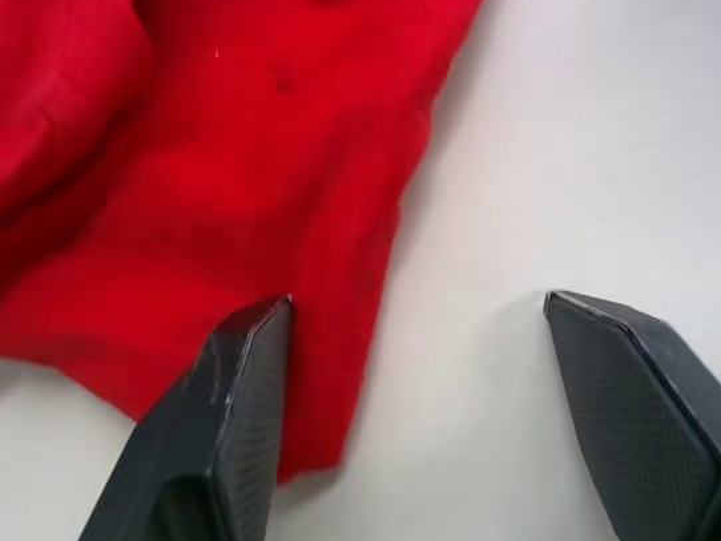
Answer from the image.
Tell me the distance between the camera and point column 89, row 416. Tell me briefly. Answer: Somewhere near 114 mm.
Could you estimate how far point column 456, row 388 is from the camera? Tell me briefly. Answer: 97 mm, roughly.
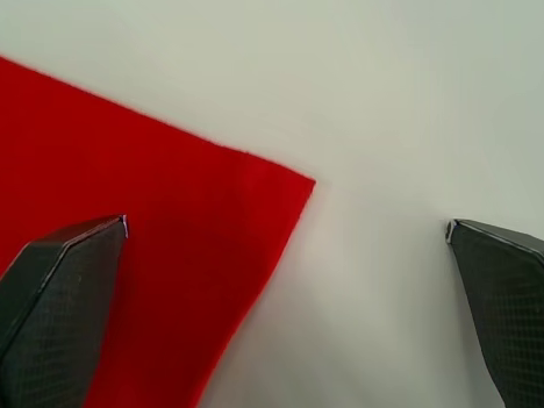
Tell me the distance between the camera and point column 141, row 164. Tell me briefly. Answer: Somewhere near 102 mm.
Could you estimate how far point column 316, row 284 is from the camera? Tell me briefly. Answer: 97 mm, roughly.
